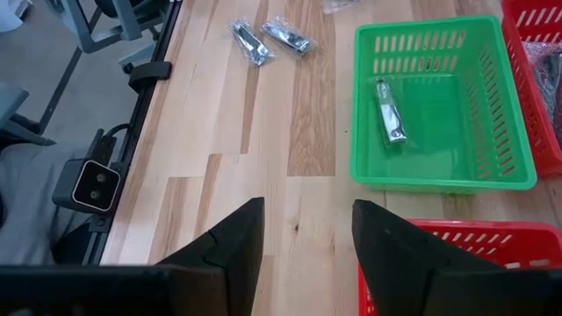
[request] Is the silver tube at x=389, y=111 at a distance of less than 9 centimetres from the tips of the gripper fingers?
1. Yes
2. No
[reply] 2. No
